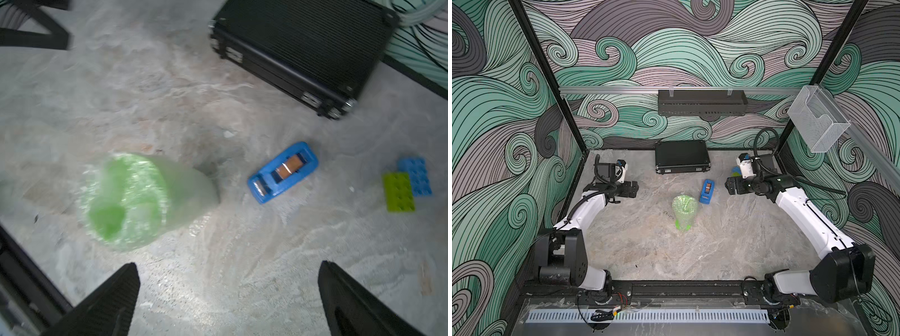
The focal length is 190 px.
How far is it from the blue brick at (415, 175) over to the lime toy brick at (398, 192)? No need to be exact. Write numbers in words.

two inches

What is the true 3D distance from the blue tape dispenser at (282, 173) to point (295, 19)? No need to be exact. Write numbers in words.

eleven inches

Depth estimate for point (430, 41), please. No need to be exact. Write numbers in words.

fourteen inches

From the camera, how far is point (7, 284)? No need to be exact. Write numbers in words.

fourteen inches

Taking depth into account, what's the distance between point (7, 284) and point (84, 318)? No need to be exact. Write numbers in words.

nineteen inches

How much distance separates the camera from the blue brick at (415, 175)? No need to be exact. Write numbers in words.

thirteen inches

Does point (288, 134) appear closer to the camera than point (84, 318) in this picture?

nope

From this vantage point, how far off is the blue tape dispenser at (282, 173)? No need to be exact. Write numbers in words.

thirteen inches

